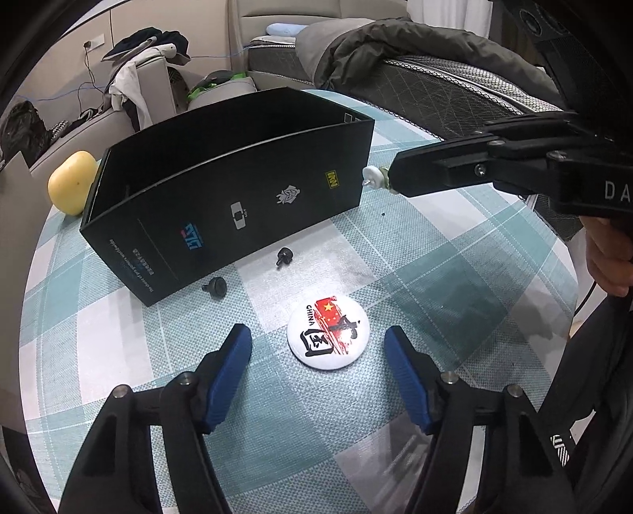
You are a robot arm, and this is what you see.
Question: how far away is the small white earring located at (372, 176) from the camera in this shot
a: 10.2 cm
b: 5.5 cm
Answer: a

Question: how far away is pixel (180, 331) from the camera in this shot
a: 5.8 cm
b: 2.8 cm
c: 12.2 cm
Answer: c

Question: how far away is the black box located at (222, 206) from the camera in this shot
a: 6.8 cm
b: 11.6 cm
c: 19.9 cm
Answer: b

Question: how far away is the round China badge located at (328, 332) from the camera in this shot
a: 5.1 cm
b: 7.8 cm
c: 12.0 cm
Answer: c

Question: how far away is pixel (352, 120) from the camera in this shot
a: 9.3 cm
b: 14.1 cm
Answer: b

